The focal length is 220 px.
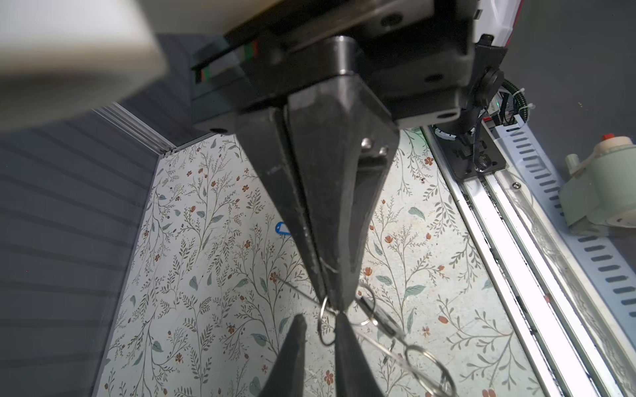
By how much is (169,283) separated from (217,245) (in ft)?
0.42

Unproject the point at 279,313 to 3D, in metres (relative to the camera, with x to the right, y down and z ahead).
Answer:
(-0.064, 0.175, 0.365)

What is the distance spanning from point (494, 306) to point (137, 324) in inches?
24.74

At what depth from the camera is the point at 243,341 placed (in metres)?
0.37

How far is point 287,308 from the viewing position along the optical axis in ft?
1.19

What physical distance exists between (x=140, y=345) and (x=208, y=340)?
0.17m

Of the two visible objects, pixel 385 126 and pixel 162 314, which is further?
pixel 162 314

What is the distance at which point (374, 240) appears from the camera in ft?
1.18

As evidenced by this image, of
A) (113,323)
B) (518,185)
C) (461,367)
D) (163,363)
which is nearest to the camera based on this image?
(461,367)

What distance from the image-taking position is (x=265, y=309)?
14.80 inches

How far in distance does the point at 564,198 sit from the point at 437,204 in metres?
0.14

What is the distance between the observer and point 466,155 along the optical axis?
1.132ft

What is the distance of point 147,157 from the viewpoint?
698mm

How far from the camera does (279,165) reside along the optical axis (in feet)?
0.25

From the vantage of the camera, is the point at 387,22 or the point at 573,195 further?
the point at 573,195

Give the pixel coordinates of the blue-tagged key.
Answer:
(282, 228)

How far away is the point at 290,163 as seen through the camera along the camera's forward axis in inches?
2.99

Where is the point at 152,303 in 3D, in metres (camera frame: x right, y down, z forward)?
(-0.347, 0.206, 0.466)
